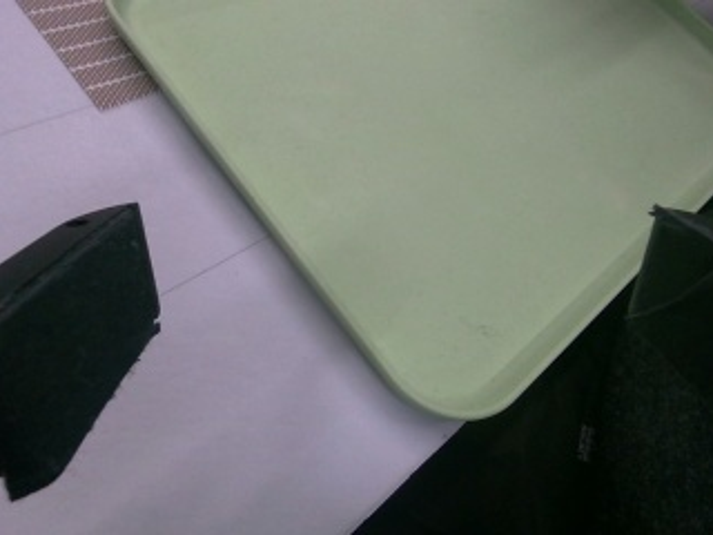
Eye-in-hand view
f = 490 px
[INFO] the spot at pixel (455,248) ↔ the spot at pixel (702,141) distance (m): 0.21
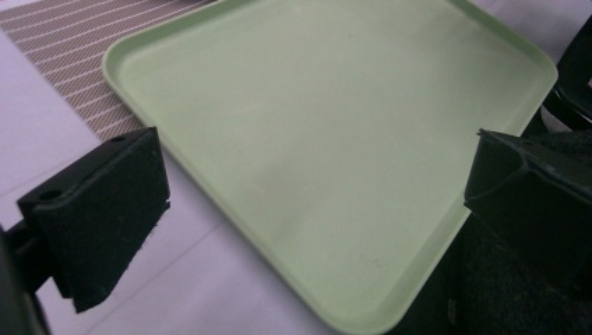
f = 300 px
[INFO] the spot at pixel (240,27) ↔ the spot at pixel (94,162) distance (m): 0.24
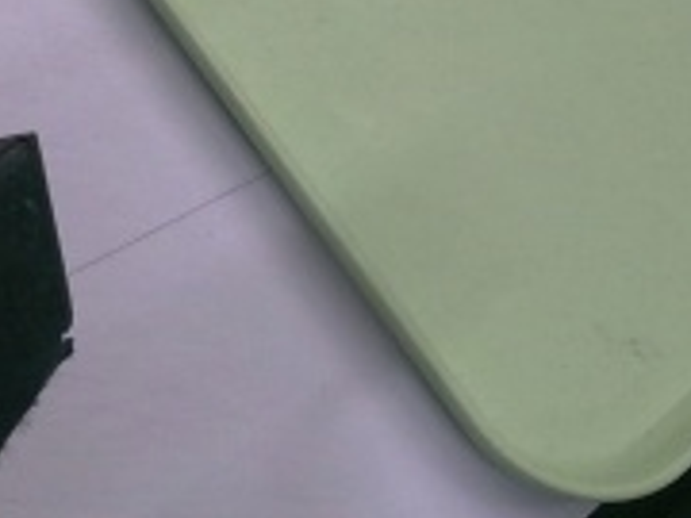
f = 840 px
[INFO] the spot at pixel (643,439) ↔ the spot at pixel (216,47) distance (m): 0.14
